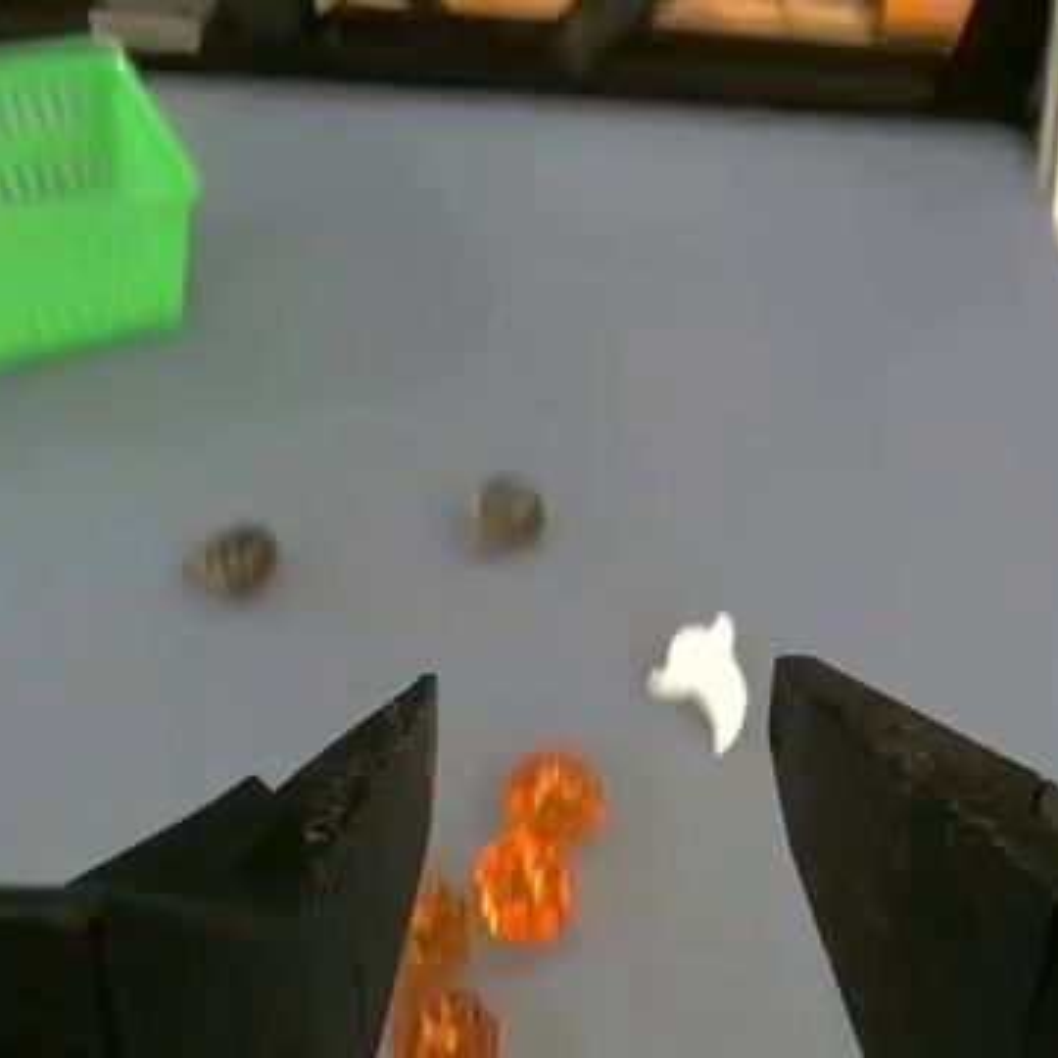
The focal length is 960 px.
how wide would u say the orange translucent pumpkin bead near x=524, y=877 is
A rough figure will do. Tell me briefly.

Probably around 2 centimetres.

What's the camera's distance to the orange translucent pumpkin bead near x=524, y=877? A rough figure will do. Tell me briefly.

I'd say 23 centimetres.

